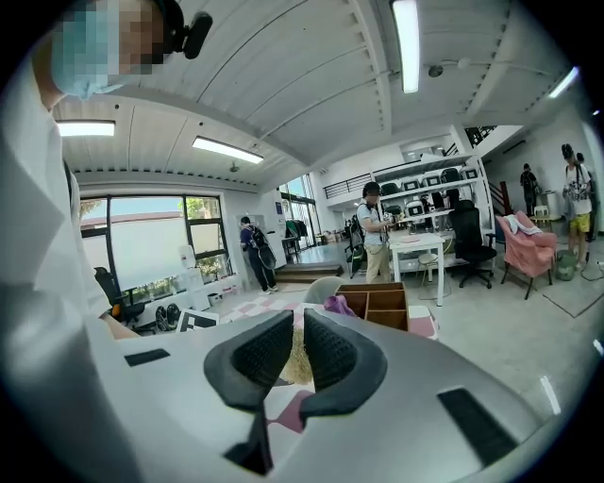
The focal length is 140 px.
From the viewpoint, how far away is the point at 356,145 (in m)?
2.584

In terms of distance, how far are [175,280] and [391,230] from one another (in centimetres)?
459.1

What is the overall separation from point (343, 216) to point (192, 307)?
19.299ft

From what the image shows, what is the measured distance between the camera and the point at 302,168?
3.297 meters

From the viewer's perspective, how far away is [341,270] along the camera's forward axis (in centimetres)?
305.8

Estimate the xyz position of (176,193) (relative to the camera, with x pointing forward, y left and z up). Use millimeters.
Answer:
(2603, 2841, 1066)

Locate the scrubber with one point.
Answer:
(294, 357)

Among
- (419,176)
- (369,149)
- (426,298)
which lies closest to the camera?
(426,298)

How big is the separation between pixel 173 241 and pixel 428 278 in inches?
191.62

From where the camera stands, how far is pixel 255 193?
418.5cm

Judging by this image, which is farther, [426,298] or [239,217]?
[239,217]

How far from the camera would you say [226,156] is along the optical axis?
237.6 cm

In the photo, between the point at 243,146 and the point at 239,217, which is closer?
the point at 243,146

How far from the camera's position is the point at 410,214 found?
201.1 cm

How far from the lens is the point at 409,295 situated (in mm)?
1568

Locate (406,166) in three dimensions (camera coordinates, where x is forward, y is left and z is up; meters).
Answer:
(1.831, -1.704, 1.182)

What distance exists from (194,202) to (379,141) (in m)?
4.402

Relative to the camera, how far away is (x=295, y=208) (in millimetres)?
5283
